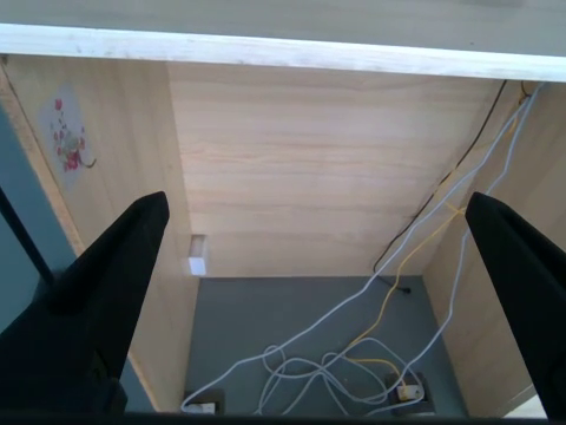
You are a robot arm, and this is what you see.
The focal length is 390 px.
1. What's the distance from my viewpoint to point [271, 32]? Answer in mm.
264
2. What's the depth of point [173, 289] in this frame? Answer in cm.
87.3
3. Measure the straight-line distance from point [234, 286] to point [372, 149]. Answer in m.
0.597
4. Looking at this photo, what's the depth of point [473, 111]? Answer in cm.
87.1
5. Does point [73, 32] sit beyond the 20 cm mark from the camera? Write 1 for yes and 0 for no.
1
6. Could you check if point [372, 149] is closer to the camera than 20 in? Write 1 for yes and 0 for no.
0
